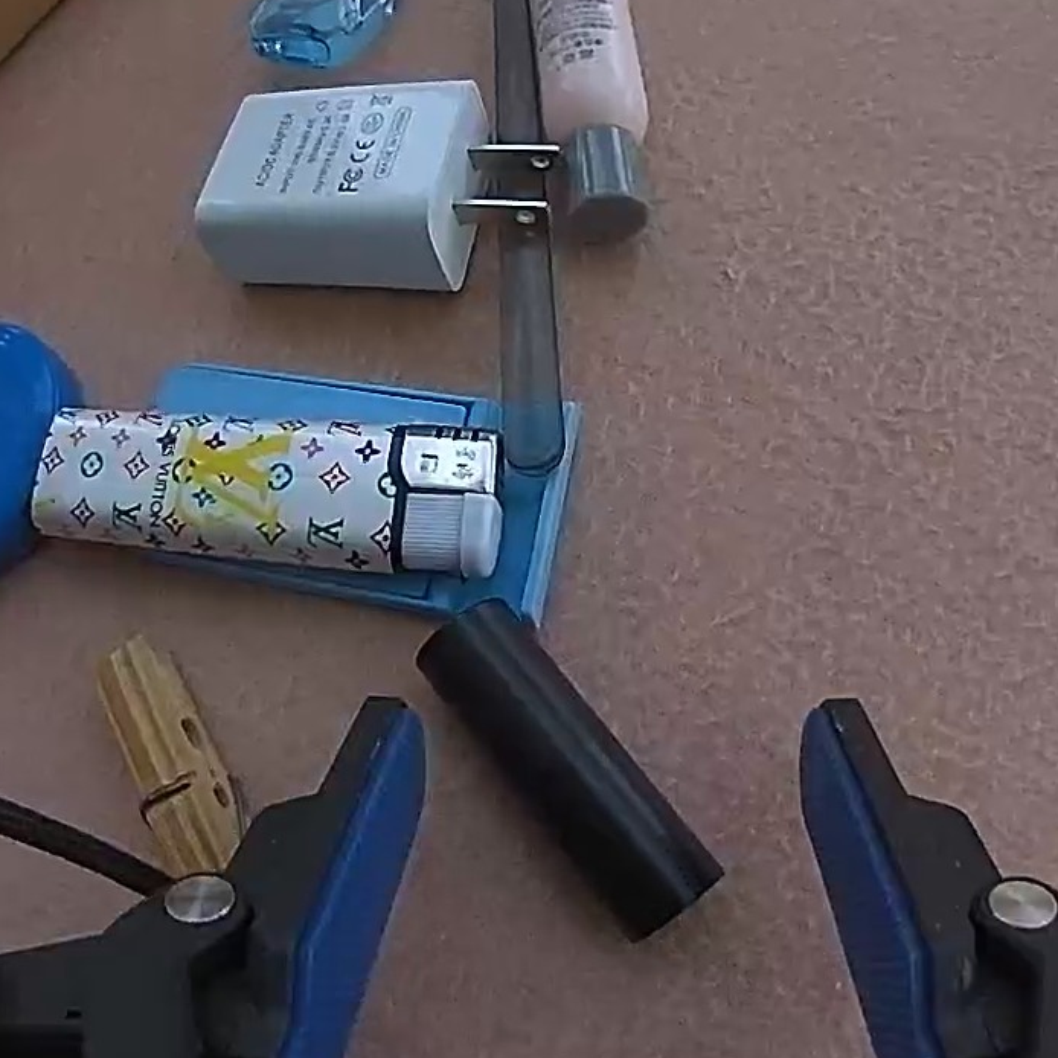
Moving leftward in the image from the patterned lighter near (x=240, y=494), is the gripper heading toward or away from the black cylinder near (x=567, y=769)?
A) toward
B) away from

B) away from

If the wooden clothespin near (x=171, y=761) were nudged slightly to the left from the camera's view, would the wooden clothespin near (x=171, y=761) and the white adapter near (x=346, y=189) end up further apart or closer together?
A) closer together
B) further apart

B) further apart

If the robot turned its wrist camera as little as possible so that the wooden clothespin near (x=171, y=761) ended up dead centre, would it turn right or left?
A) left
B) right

A) left

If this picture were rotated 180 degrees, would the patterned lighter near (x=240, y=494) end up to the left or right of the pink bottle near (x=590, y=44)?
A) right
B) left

A) right

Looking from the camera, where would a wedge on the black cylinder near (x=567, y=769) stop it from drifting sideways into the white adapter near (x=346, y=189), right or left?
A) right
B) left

B) left

